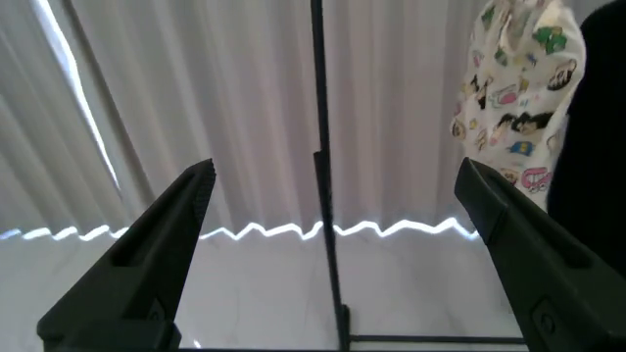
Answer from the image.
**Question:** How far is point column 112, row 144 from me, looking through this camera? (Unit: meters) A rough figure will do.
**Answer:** The camera is 1.4 m from point column 112, row 144.

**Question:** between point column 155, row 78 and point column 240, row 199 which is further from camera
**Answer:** Point column 240, row 199 is farther.

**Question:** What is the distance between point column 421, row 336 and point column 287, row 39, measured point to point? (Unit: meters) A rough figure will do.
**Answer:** I'd say 1.1 m.

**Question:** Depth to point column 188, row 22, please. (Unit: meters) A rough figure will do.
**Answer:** The camera is 1.2 m from point column 188, row 22.

